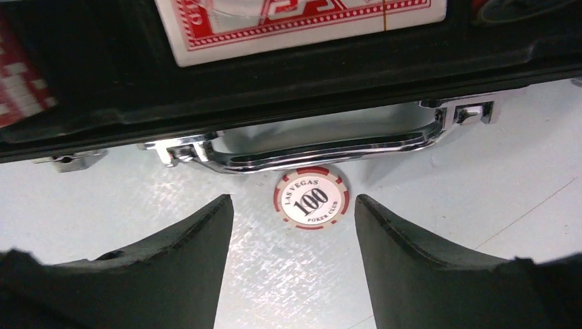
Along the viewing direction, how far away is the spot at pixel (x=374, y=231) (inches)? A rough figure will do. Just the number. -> 4
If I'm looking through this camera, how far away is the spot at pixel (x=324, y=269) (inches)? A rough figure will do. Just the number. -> 7
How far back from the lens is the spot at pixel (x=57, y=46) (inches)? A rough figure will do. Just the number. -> 4
